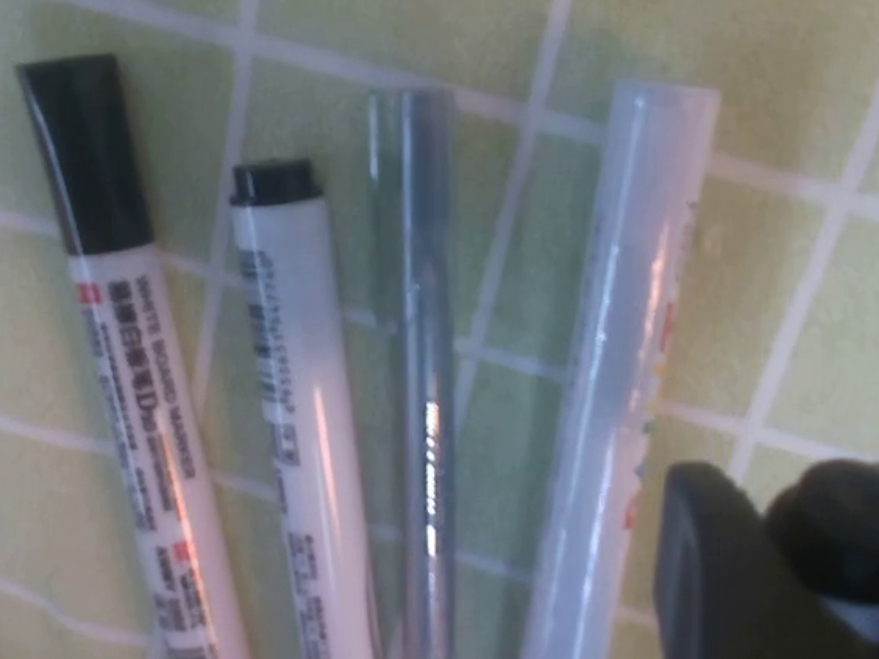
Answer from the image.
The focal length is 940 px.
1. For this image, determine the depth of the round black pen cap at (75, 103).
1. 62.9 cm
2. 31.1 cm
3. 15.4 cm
3
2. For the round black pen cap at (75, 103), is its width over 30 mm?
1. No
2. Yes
1
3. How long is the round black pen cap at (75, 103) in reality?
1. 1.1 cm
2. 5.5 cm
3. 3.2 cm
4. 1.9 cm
3
